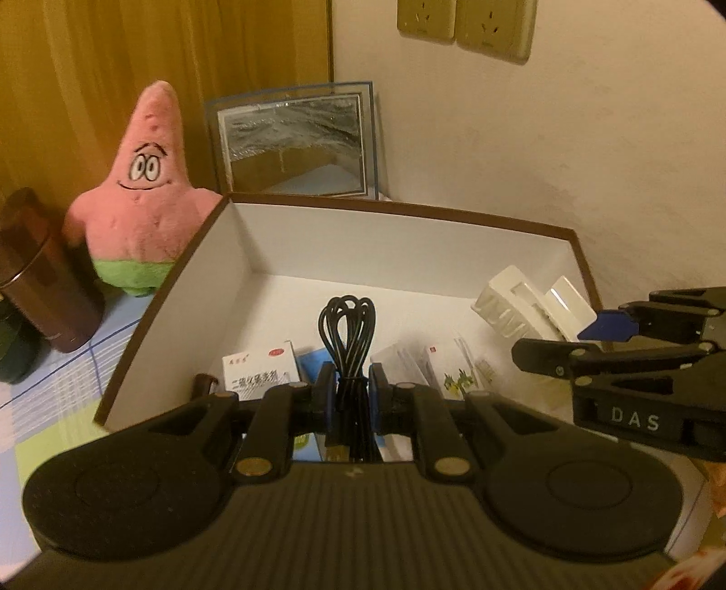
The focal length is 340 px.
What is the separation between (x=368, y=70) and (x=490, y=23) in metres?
0.207

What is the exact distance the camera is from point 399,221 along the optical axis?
0.299 meters

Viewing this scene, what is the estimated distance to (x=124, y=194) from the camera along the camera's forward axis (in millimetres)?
287

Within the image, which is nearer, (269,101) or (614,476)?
(614,476)

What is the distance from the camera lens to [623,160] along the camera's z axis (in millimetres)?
199

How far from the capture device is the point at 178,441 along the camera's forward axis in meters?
0.063

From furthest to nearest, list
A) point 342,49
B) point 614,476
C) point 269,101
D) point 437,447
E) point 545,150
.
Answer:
point 342,49 → point 269,101 → point 545,150 → point 437,447 → point 614,476

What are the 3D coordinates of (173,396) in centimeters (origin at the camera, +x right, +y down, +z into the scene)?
(-15.2, 9.2, 24.7)

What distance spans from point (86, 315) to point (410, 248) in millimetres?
392

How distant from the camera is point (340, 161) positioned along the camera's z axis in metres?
0.425

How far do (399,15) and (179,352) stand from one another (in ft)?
1.381

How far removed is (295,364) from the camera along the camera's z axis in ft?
0.896

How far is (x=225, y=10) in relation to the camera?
0.942 ft

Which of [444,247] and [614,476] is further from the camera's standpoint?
[444,247]

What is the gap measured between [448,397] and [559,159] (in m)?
0.237

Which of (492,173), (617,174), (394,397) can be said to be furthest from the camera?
(492,173)

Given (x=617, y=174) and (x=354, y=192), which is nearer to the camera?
(x=617, y=174)

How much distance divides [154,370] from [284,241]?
18.4cm

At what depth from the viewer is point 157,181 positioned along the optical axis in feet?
1.006

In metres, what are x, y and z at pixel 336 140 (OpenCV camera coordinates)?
(-0.022, -0.191, 0.411)

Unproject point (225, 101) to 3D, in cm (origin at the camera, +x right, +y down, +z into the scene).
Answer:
(-16.3, -23.7, 36.2)

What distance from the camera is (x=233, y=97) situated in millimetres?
362

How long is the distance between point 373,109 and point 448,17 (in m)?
0.168
